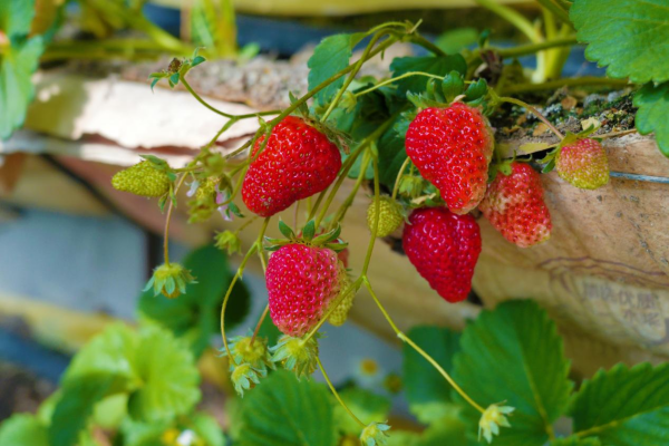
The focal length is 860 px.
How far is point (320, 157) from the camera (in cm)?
30.0
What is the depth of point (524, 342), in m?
0.398
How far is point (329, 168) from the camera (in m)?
0.303
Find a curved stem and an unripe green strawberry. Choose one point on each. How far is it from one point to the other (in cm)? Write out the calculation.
Curved stem: pixel (236, 278), depth ≈ 30.4 cm
Unripe green strawberry: pixel (347, 300), depth ≈ 30.7 cm
Gap in the image plane ≈ 4.0 cm
Depth gap = 30.7 - 30.4 = 0.3 cm
Straight-line distance = √(gap in the image plane² + depth gap²) = √(4.0² + 0.3²) = 4.0 cm
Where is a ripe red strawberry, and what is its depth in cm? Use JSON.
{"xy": [453, 153], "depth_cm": 29.0}
